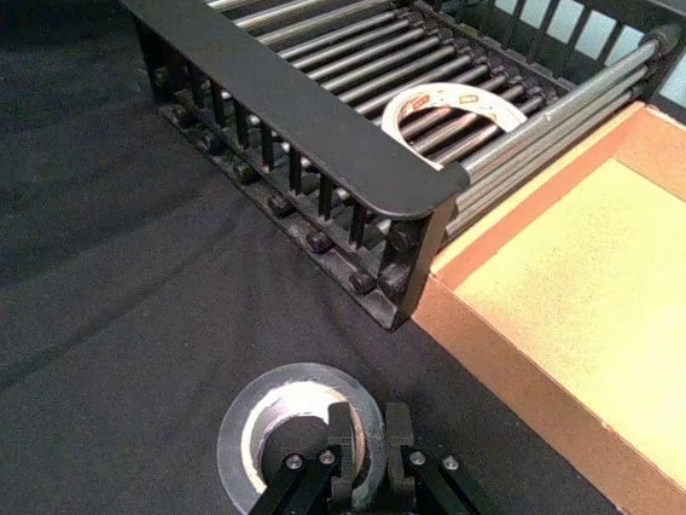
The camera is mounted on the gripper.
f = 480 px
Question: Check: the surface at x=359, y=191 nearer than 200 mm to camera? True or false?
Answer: True

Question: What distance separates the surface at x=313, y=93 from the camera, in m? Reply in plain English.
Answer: The camera is separated from the surface at x=313, y=93 by 0.187 m.

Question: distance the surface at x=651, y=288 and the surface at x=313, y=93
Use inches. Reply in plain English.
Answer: The distance from the surface at x=651, y=288 to the surface at x=313, y=93 is 7.9 in.

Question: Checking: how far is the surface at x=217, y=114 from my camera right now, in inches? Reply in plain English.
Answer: The estimated depth of the surface at x=217, y=114 from the camera is 10.6 in.

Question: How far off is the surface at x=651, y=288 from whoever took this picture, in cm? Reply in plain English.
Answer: Measured from the camera, the surface at x=651, y=288 is 24.5 cm away.

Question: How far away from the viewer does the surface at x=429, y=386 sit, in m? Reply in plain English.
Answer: The surface at x=429, y=386 has a depth from the camera of 0.205 m.

